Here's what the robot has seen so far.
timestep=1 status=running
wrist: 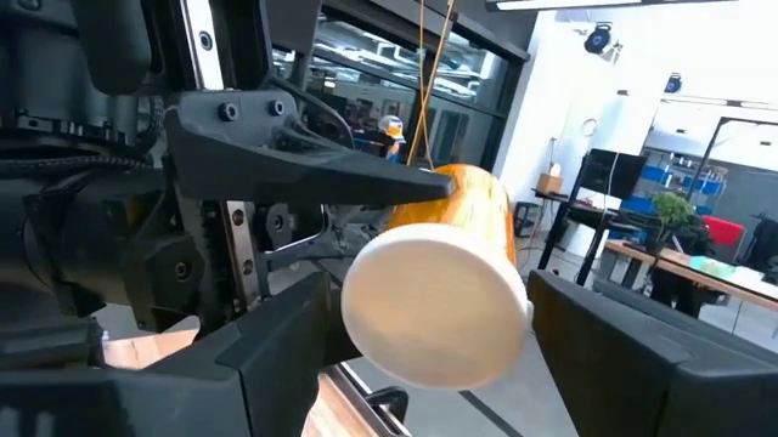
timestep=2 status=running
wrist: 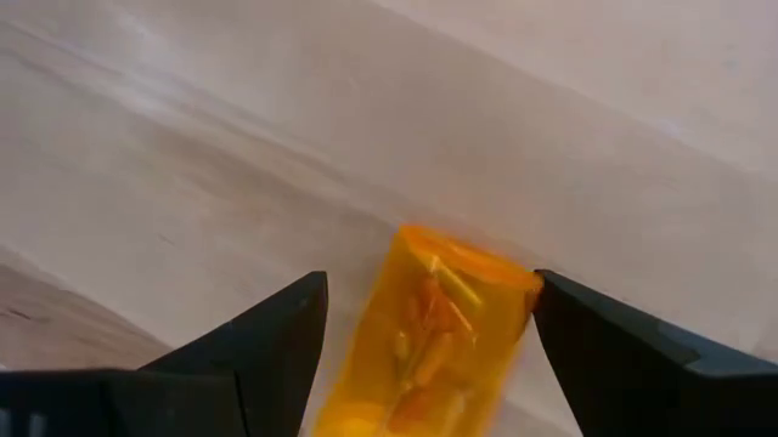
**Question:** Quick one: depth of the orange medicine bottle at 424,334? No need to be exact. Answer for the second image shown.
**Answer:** Approximately 4 inches

